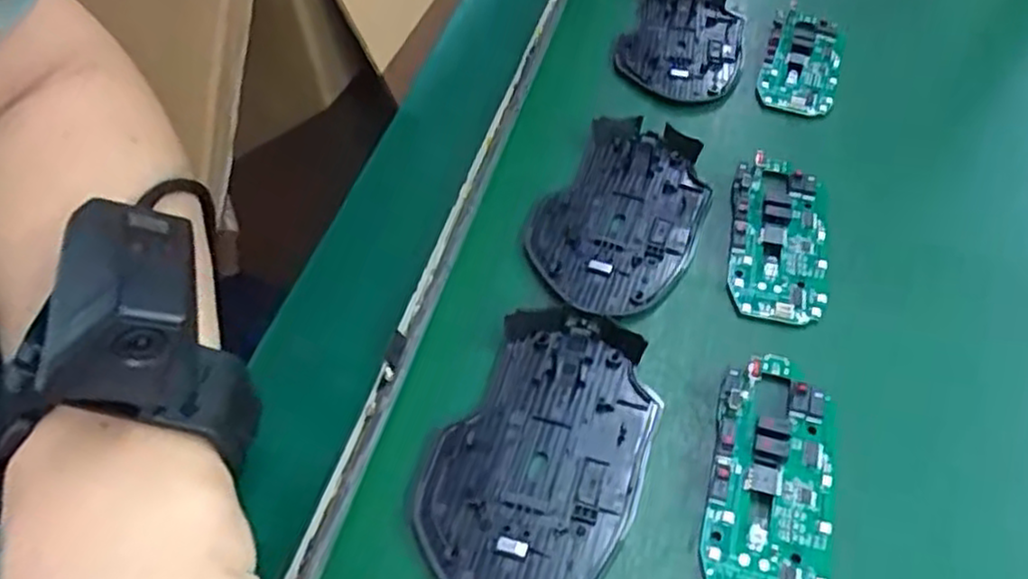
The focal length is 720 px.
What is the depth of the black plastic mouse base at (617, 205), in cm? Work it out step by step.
Edges: (681, 132), (566, 303)
Physical size ~ 9.8 cm
Size in pixels = sqrt((681 - 566)**2 + (303 - 132)**2) = 206 px
Distance from the camera = focal length * physical size / size in pixels = 720 * 9.8 / 206 = 34.3 cm
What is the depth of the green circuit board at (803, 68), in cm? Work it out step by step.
Edges: (816, 16), (788, 113)
Physical size ~ 6.1 cm
Size in pixels = sqrt((816 - 788)**2 + (113 - 16)**2) = 101 px
Distance from the camera = focal length * physical size / size in pixels = 720 * 6.1 / 101 = 43.5 cm
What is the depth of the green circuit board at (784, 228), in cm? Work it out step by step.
Edges: (762, 151), (762, 320)
Physical size ~ 8.0 cm
Size in pixels = 320 - 151 = 169 px
Distance from the camera = focal length * physical size / size in pixels = 720 * 8.0 / 169 = 34.1 cm
